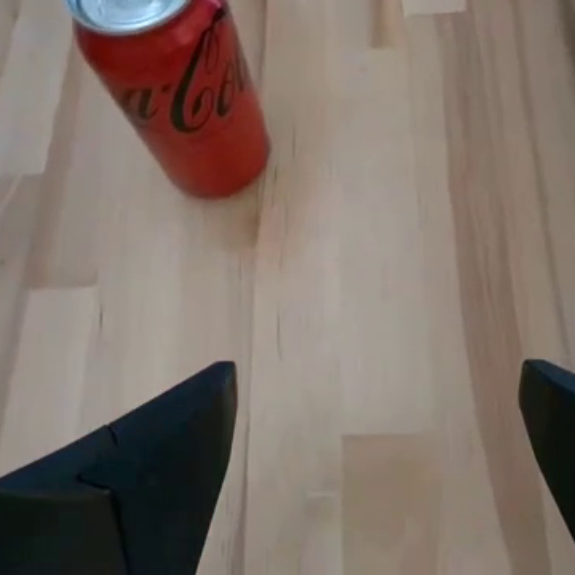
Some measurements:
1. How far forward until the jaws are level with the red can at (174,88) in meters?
0.137 m
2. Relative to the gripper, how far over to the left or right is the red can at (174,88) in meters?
0.078 m left
